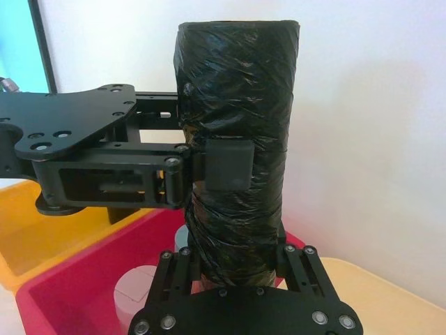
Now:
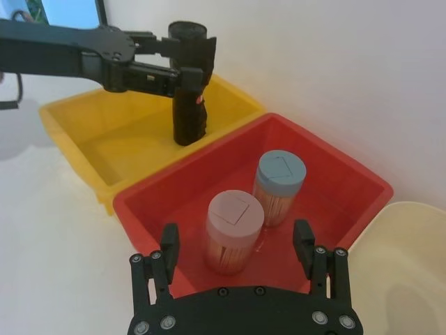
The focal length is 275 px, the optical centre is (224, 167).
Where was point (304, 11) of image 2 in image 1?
hidden
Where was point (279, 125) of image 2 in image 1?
hidden
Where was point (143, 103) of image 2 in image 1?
hidden
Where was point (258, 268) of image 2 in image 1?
out of view
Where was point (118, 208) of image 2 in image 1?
[18, 298]
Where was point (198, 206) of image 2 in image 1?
hidden
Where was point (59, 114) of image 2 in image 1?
out of view
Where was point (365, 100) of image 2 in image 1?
hidden
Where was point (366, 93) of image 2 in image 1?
hidden
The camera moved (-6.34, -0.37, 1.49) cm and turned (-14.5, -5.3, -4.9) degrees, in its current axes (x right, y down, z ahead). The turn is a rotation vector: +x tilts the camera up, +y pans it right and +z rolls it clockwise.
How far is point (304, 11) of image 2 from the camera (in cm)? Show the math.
In image 1: hidden, so can't triangulate
Estimated depth ≈ 34.9 cm
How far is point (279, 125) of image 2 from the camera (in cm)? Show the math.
In image 1: hidden, so can't triangulate
Estimated depth ≈ 38.0 cm
